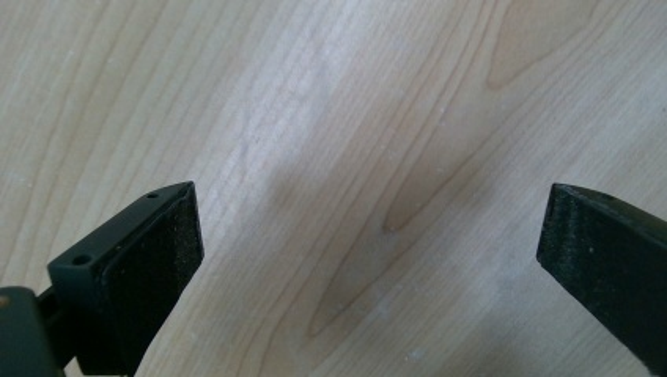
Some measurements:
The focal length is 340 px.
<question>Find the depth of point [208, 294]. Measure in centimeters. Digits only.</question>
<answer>13.4</answer>
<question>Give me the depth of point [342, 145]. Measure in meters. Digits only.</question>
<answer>0.117</answer>
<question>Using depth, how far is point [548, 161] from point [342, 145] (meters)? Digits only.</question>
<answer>0.068</answer>
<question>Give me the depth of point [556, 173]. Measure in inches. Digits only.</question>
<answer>4.4</answer>
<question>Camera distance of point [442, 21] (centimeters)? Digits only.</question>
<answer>10.7</answer>
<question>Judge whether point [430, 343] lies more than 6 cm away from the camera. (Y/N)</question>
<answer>Y</answer>
